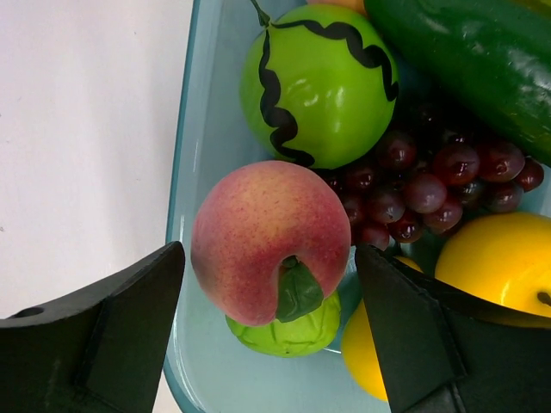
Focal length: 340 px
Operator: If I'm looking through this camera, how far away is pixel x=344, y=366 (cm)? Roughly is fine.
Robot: ~25 centimetres.
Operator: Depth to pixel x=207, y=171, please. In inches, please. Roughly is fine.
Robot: ~7 inches.
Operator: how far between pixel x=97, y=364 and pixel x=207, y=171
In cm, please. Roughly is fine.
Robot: ~11 centimetres.
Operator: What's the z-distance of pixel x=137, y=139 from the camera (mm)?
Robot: ~251 millimetres.
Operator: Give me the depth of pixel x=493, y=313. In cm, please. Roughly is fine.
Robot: ~7 centimetres.
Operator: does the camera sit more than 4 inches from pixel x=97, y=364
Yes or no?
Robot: No.
